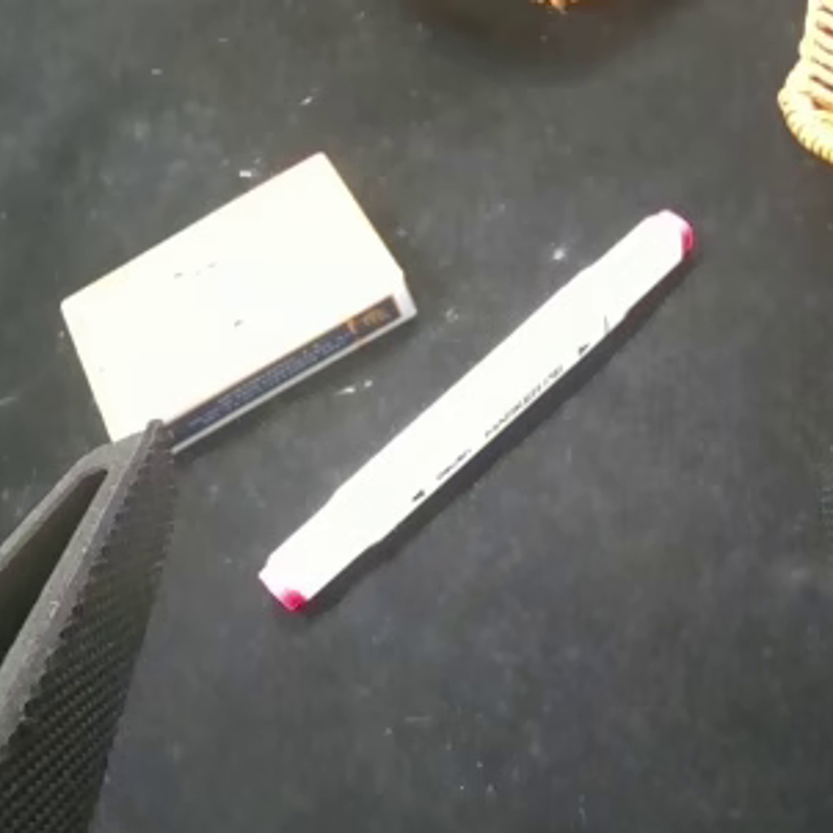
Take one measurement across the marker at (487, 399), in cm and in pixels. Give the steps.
Actual size ~ 15.0 cm
Edges: (273, 594), (683, 221)
Apparent size = sqrt((683 - 273)**2 + (594 - 221)**2) = 554 px
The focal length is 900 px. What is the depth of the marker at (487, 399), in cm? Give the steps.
Distance from the camera = focal length * actual size / apparent size = 900 * 15.0 / 554 = 24.4 cm
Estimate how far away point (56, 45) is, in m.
0.367
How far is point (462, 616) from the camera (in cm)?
22.7
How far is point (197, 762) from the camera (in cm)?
22.8
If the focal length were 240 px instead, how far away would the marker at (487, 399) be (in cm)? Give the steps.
Distance from the camera = focal length * actual size / apparent size = 240 * 15.0 / 554 = 6.5 cm
